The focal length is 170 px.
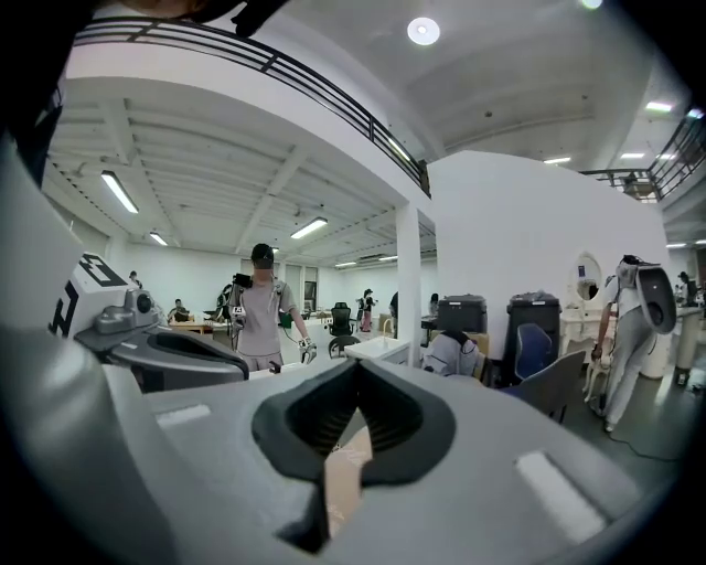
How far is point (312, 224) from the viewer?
2774 mm

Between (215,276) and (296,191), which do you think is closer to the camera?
(296,191)

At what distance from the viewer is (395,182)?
1.914 m

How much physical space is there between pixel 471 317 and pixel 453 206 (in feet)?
6.448

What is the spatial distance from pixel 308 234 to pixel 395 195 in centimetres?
274.4

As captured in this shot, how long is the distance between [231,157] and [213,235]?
10.447 ft

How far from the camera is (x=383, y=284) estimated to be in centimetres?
622.2

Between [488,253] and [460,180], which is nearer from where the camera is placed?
[488,253]

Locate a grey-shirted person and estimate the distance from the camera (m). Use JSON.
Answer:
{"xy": [261, 313], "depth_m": 1.237}

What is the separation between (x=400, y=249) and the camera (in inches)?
87.29

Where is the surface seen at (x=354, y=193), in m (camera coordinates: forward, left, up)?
(2.423, 0.028, 1.299)

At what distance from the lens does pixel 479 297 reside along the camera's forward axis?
72.09 inches

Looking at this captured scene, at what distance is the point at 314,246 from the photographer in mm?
4734

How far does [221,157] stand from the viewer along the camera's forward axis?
1.364 metres

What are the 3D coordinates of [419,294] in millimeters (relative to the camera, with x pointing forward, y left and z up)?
(2118, -838, -223)

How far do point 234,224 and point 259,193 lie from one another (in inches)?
61.49

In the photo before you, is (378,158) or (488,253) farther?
(488,253)

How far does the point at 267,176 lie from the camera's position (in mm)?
1858
